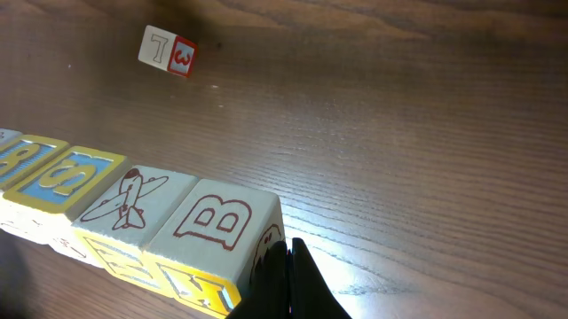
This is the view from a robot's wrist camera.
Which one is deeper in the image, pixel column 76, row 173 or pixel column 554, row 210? Pixel column 554, row 210
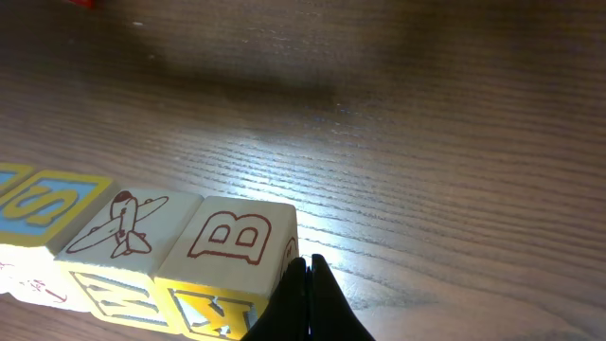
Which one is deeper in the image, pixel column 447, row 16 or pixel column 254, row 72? Pixel column 254, row 72
